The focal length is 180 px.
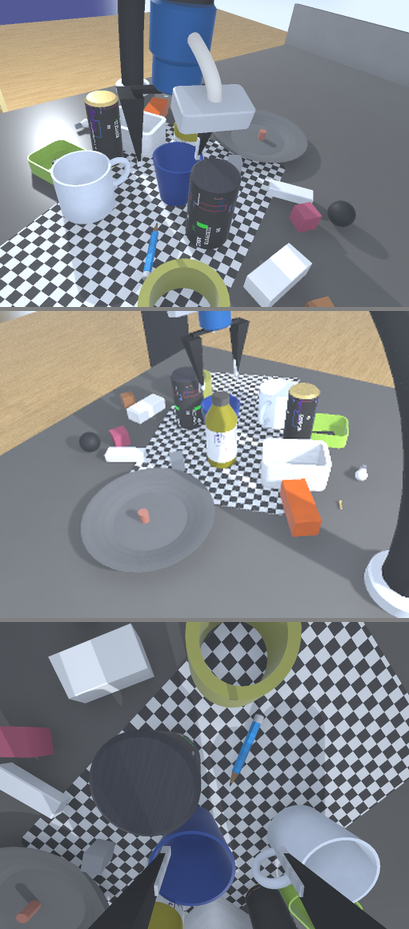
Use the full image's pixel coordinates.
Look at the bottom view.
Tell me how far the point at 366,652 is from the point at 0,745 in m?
0.41

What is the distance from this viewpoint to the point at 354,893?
0.606 ft

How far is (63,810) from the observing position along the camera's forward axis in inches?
9.18

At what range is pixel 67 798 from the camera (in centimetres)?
22.4

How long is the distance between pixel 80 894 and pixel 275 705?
365 mm

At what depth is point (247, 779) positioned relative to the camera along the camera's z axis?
0.756 ft

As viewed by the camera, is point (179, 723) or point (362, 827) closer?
point (179, 723)

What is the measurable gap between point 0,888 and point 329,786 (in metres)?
0.47

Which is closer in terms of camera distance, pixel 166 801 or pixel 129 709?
pixel 166 801

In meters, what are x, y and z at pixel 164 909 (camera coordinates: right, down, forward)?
(-0.036, 0.120, 0.162)

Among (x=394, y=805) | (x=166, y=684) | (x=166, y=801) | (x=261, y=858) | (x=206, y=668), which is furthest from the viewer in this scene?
(x=394, y=805)

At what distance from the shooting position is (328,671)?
205 mm

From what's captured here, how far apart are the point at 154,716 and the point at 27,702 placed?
0.14m

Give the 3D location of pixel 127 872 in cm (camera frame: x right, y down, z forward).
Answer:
(-11.0, 13.9, 25.6)

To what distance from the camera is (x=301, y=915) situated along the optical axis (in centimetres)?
27.1

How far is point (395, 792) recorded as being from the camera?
243 millimetres

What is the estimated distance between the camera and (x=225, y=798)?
0.23 metres
